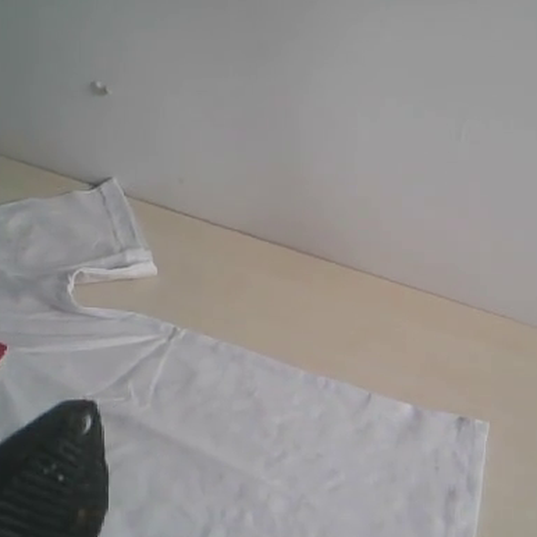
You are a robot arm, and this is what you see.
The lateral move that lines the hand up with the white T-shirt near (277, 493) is 0.040 m left.
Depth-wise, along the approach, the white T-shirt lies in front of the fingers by 0.322 m.
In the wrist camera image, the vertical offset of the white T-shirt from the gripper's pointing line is 0.271 m down.
